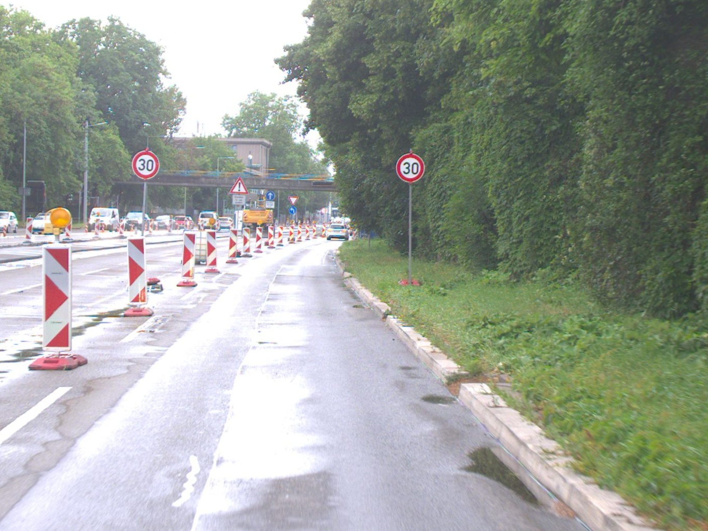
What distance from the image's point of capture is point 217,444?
1187cm

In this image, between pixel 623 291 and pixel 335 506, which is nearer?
pixel 335 506

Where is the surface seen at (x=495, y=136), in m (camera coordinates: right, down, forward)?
(3.43, -3.11, 42.73)

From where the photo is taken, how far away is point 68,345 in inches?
707

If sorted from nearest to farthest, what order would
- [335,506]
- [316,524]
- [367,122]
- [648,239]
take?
[316,524]
[335,506]
[648,239]
[367,122]

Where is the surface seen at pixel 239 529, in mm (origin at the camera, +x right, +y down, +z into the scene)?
(-568, 1299, 8725)

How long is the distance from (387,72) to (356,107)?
208 inches

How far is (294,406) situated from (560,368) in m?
2.30

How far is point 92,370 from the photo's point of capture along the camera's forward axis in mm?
17491

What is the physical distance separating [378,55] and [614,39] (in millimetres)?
36075

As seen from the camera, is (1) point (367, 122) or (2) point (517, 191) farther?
(1) point (367, 122)

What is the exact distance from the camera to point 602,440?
10.5m

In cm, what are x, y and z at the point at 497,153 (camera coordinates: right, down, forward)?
(349, -271, 4282)

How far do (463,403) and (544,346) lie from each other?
382 centimetres

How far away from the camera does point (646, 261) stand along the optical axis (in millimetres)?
23285

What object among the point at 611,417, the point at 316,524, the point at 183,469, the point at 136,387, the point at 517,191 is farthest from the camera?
the point at 517,191

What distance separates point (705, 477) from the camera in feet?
28.8

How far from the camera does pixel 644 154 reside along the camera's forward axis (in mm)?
20757

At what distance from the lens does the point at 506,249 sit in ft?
134

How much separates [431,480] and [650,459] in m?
1.56

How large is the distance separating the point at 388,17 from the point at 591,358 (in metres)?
42.8

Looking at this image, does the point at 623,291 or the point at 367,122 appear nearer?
the point at 623,291

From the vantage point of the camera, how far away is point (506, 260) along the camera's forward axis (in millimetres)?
40743
